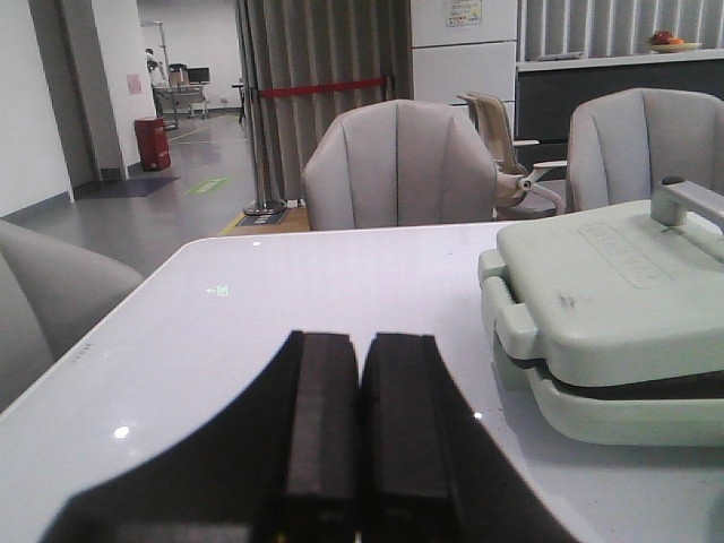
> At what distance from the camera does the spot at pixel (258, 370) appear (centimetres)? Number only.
53.4
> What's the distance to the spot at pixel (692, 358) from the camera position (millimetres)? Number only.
338
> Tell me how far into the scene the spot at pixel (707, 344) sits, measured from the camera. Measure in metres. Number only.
0.335
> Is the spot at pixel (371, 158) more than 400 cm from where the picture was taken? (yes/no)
no
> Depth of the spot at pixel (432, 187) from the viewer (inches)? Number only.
58.4
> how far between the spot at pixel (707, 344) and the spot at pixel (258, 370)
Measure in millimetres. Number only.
369
